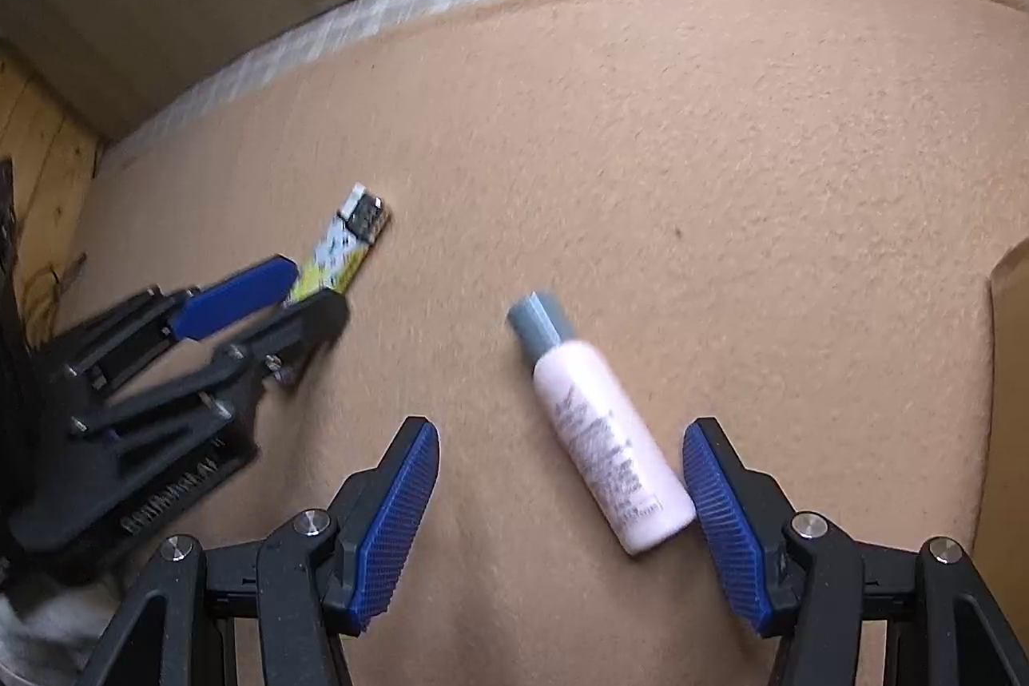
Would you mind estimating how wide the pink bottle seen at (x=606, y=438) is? 1.9 cm
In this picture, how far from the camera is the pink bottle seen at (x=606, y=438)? 11.2 cm
